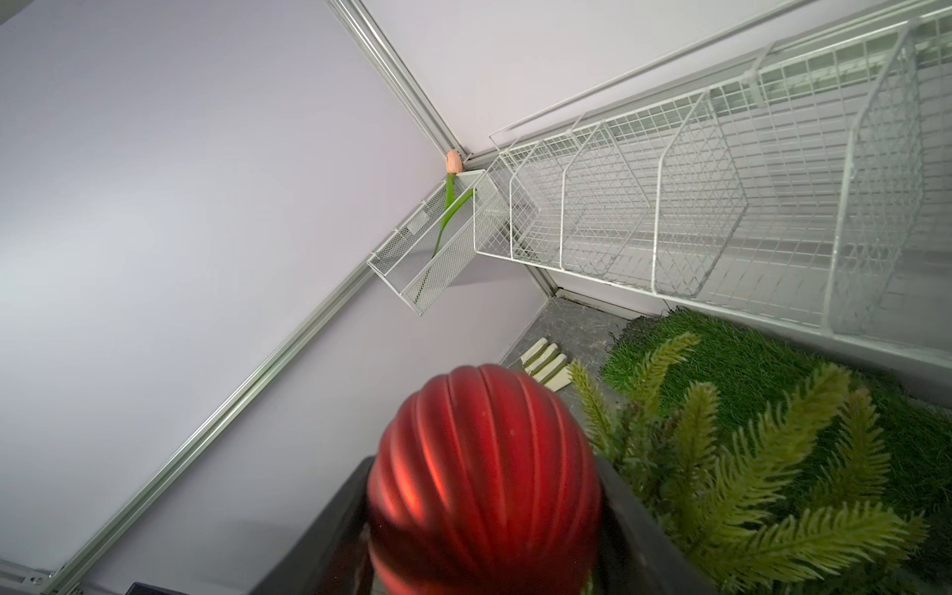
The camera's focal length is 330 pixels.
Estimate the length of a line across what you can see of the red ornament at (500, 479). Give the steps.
Actual size ≈ 5.0 cm
Edges: (368, 479), (598, 479)
Apparent size = 598 − 368 = 230 px
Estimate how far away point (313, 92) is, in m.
0.618
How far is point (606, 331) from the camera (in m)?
0.683
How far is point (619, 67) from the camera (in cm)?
32.4
